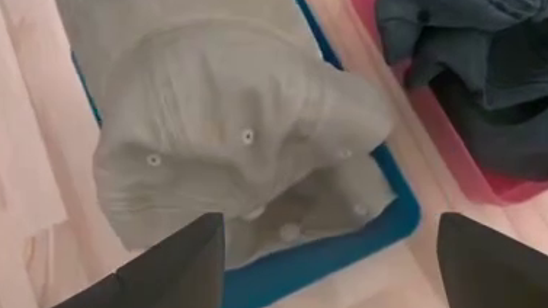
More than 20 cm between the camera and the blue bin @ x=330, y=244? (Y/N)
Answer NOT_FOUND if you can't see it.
Y
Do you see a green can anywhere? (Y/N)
N
